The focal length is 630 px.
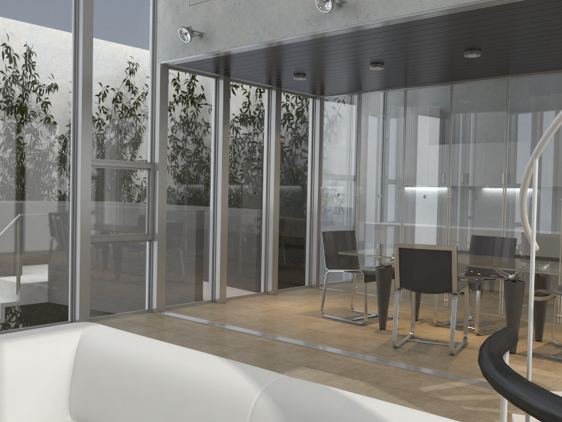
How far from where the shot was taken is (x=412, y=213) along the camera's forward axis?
7884 millimetres

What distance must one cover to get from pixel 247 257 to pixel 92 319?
7.33 feet

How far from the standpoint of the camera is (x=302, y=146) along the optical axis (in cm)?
876

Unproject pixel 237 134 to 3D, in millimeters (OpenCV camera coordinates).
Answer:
(-531, -951, 7831)

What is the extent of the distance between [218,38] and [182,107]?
123 cm

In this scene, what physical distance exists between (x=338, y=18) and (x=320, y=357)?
2785mm

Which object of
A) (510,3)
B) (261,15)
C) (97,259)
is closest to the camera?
(510,3)

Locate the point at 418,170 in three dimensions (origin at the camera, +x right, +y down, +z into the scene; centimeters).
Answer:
(172, -51, 781)

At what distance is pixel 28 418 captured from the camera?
2514 mm

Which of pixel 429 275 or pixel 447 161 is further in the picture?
pixel 447 161

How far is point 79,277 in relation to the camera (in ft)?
20.3

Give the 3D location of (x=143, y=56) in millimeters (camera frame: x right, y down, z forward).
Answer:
(-1463, -1643, 6764)

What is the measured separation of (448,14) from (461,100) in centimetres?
282

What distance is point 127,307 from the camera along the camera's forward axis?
265 inches

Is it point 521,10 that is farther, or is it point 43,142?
point 43,142

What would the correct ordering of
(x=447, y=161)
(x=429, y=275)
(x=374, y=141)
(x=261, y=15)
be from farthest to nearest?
(x=374, y=141), (x=447, y=161), (x=261, y=15), (x=429, y=275)

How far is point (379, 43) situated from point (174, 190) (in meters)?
2.85

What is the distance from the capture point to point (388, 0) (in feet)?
16.0

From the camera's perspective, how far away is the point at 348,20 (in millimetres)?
5126

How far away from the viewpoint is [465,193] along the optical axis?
737 cm

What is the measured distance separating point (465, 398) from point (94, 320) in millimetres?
3837

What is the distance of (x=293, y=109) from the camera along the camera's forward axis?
338 inches

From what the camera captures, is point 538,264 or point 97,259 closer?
point 538,264
